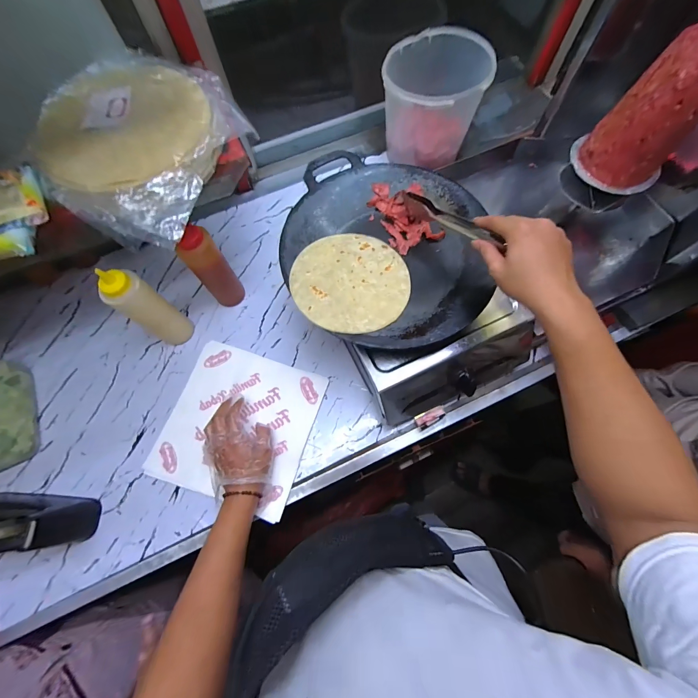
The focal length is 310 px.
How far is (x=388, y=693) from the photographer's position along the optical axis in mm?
228

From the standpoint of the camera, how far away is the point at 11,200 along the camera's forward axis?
348 millimetres

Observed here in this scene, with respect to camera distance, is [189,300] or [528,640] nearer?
[528,640]

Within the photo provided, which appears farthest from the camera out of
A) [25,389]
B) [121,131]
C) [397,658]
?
[25,389]

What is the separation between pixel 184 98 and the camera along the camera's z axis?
40.9cm

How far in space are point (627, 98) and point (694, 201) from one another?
26.2 centimetres

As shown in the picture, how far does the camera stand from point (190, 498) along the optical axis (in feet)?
1.709

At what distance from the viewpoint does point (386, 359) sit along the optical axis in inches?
18.86

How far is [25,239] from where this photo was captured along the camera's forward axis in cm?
36.6

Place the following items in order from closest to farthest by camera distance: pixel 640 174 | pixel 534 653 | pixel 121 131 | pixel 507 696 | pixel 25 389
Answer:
pixel 507 696
pixel 534 653
pixel 121 131
pixel 640 174
pixel 25 389

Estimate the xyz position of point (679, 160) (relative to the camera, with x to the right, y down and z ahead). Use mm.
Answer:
(567, -324, 540)

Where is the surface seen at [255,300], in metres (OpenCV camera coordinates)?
(-0.194, -0.100, 0.650)

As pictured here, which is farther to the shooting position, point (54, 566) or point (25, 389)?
point (25, 389)

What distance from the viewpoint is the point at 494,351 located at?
0.800 metres

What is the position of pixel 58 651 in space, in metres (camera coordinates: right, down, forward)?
(-0.436, 0.454, 0.472)

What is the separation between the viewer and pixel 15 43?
0.606 meters

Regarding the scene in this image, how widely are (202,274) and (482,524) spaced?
1.499 m

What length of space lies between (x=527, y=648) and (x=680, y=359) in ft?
2.777

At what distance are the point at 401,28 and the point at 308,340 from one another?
2.358 ft

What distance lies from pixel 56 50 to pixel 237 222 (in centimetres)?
51.5

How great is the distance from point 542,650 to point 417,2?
104.4cm

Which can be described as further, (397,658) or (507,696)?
(397,658)

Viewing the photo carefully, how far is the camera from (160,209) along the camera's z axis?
15.11 inches
